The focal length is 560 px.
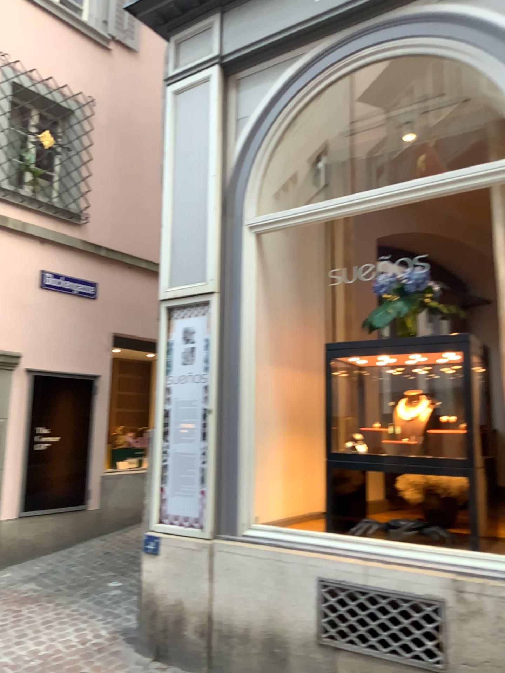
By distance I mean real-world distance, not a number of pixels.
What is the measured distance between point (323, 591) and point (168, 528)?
1194 millimetres

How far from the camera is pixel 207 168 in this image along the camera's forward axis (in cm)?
400

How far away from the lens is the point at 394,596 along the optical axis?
2816mm

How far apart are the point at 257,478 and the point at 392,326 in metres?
1.33

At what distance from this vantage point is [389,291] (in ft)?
11.6

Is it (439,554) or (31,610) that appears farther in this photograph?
(31,610)

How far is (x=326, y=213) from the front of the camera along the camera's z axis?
3543 millimetres

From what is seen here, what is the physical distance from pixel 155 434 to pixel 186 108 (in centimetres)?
243

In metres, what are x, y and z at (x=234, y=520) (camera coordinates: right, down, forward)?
(-0.11, 1.23, 3.58)

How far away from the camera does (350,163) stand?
4.46 meters

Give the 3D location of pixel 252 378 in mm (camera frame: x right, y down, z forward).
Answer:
(7, 331, 3738)

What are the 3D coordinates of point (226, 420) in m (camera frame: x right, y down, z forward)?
(-0.17, 0.60, 3.64)

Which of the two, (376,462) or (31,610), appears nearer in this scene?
(376,462)

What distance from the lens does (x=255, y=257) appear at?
391cm

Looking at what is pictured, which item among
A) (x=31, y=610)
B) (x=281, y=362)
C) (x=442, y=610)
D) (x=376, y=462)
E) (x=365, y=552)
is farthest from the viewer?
(x=31, y=610)

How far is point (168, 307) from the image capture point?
3904mm

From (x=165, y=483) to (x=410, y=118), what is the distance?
3123 millimetres

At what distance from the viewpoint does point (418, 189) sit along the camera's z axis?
3125 mm

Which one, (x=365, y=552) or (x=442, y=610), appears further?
(x=365, y=552)

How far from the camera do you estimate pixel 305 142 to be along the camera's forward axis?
13.2 ft

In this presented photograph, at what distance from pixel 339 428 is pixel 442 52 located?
2.58 m

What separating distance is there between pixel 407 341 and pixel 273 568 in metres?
1.57

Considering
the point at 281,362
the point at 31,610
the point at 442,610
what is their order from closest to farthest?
the point at 442,610 < the point at 281,362 < the point at 31,610
